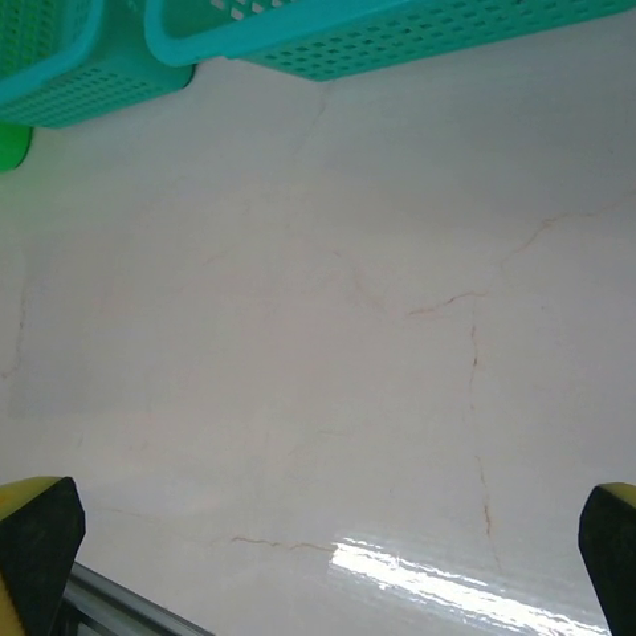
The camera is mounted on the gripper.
In the direction the gripper is pointing, how far off is the teal basket at (270,25)? In cm, please. Roughly is fine.
Estimated 19 cm.
in my own camera frame should I move up or down so I'm pointing straight at the teal basket at (270,25)
Up, in its own frame.
